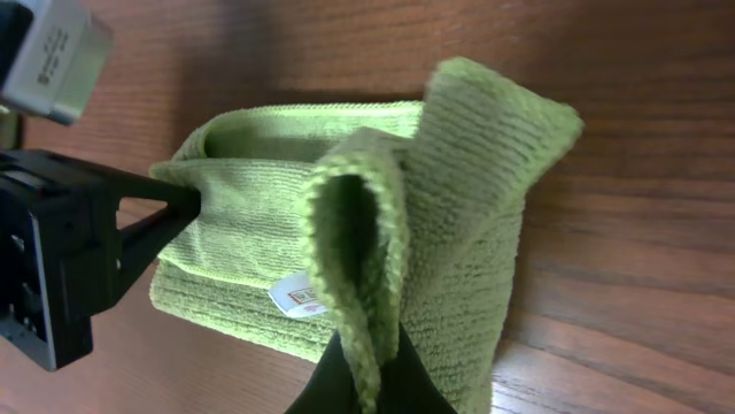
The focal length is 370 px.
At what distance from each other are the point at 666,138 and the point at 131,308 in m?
0.329

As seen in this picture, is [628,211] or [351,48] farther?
[351,48]

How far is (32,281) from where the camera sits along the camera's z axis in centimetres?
12.4

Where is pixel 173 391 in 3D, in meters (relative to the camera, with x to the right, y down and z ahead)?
(-0.134, 0.131, 0.260)

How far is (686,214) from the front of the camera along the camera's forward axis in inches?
4.70

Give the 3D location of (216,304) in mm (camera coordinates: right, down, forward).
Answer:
(-85, 57, 213)

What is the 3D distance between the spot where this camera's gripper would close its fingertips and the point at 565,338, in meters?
0.090

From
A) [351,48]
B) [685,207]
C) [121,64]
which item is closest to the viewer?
[685,207]

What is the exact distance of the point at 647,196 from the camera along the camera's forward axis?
0.124m

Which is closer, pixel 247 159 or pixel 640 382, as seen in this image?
pixel 640 382

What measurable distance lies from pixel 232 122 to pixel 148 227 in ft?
0.237

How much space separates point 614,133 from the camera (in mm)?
127

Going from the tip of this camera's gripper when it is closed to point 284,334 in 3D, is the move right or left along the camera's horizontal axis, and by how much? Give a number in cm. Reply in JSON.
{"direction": "left", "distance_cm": 4.1}

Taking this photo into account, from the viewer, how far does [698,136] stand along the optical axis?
4.58 inches

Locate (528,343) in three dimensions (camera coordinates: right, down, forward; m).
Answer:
(0.065, 0.054, 0.146)

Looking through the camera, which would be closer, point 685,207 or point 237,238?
point 685,207

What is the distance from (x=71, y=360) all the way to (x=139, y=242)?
67 millimetres

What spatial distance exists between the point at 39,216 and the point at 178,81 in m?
0.138

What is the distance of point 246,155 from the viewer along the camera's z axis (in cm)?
20.3

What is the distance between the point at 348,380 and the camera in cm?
6.5

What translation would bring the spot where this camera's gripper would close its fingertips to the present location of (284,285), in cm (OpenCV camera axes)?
(-3.7, 0.3, 8.1)

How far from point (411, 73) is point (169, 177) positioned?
15.6 cm

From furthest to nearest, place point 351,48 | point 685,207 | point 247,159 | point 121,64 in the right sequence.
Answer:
point 121,64 → point 247,159 → point 351,48 → point 685,207

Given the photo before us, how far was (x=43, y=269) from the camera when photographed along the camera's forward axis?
120 mm

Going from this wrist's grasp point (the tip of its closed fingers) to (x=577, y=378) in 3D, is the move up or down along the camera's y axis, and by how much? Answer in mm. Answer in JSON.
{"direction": "down", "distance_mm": 30}

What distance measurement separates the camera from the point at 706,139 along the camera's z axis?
4.55 inches

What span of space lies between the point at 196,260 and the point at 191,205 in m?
0.034
